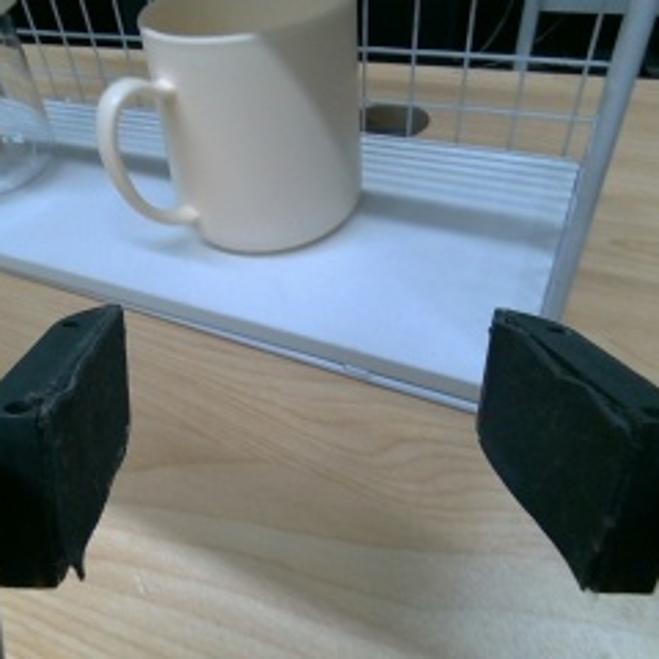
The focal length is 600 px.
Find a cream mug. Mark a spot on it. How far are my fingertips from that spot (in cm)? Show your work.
Where the fingertips would meet: pixel (304, 364), depth ~ 11.2 cm
Cream mug: pixel (251, 89), depth ~ 20.6 cm
Ahead = object depth - fingertip depth = 20.6 - 11.2 = 9.4 cm
Right of the fingertips ~ -1.1 cm
Down from the fingertips ~ -8.9 cm
Total distance = sqrt(ahead**2 + right**2 + down**2) = sqrt(9.4**2 + (-1.1)**2 + (-8.9)**2) = 13.0 cm
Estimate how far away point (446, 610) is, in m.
0.164
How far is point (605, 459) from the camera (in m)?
0.071
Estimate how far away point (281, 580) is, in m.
0.176
